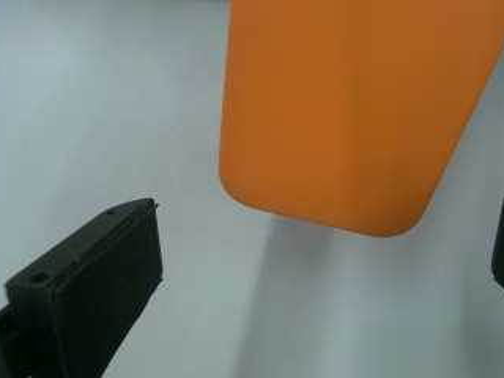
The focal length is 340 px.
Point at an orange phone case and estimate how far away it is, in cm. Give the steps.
Position in the image: (358, 74)
Opposite edges: (222, 118), (468, 118)
Apparent span = 468 - 222 = 246 px
Physical span ≈ 7.2 cm
Distance = focal length · physical span / apparent span = 340 · 7.2 / 246 = 10.0 cm
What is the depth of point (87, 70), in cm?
22.4
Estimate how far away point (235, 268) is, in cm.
16.7
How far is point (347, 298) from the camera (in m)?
0.158
